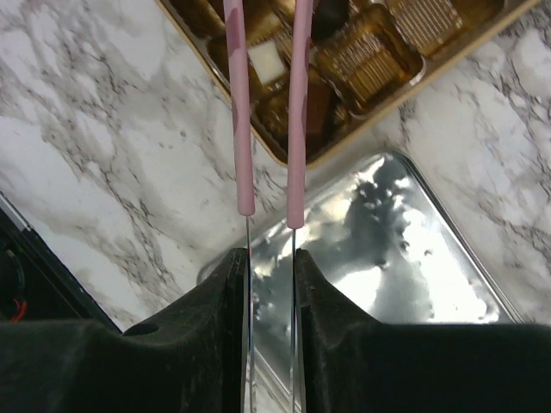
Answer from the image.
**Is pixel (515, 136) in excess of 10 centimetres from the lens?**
Yes

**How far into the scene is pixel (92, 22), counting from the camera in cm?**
27.8 centimetres

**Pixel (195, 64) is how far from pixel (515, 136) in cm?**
21.5 centimetres

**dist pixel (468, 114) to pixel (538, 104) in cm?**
3.9 centimetres

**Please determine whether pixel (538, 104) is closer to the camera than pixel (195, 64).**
Yes

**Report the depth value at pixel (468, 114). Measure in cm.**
22.6 centimetres

